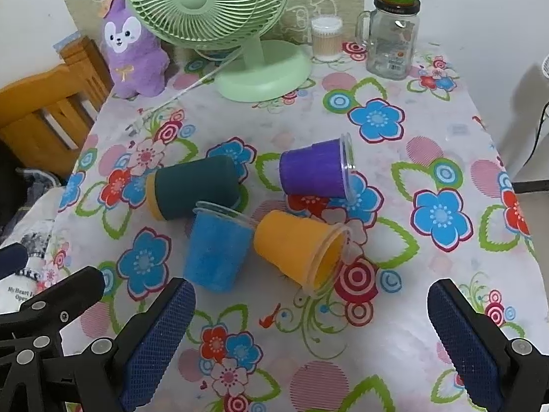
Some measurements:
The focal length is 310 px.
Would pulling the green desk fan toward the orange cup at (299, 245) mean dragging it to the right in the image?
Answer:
yes
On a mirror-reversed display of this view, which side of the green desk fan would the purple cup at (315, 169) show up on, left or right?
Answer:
left
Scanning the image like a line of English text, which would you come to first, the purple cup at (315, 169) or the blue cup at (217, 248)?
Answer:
the blue cup
